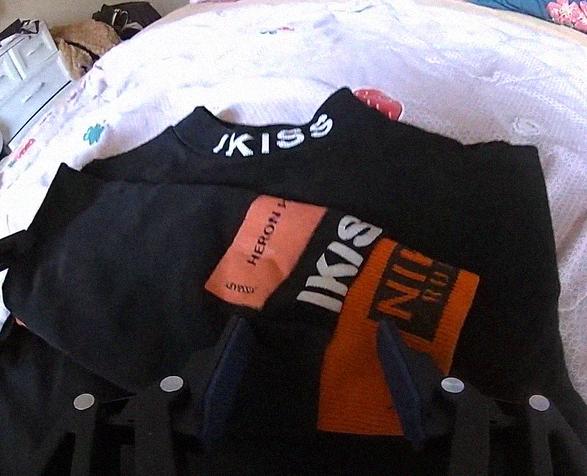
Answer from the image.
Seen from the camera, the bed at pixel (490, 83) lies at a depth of 23.9 centimeters.
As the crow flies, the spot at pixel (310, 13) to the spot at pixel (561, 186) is 47.8 centimeters.
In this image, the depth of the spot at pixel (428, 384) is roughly 7.5 centimeters.
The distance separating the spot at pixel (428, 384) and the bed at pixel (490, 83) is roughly 30.4 centimeters.
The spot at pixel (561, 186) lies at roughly 15.0 centimeters from the camera.
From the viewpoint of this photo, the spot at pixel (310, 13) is 43.2 centimeters away.
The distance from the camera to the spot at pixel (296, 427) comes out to 10.5 centimeters.
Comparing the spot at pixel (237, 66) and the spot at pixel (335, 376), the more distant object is the spot at pixel (237, 66).
